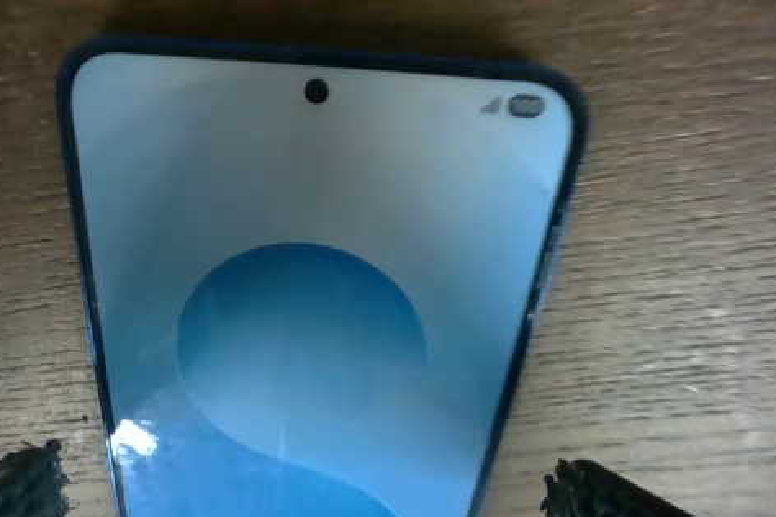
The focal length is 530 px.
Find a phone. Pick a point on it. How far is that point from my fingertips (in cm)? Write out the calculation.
Where the fingertips would meet: pixel (312, 483), depth ≈ 9.5 cm
Phone: pixel (321, 190), depth ≈ 8.8 cm
Ahead = object depth - fingertip depth = 8.8 - 9.5 = -0.7 cm
Right of the fingertips ≈ 0.2 cm
Down from the fingertips ≈ -5.1 cm
Distance = √(ahead² + right² + down²) = √((-0.7)² + 0.2² + (-5.1)²) = 5.2 cm
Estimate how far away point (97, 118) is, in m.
0.09
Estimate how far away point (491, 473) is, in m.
0.12
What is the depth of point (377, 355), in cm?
10.1
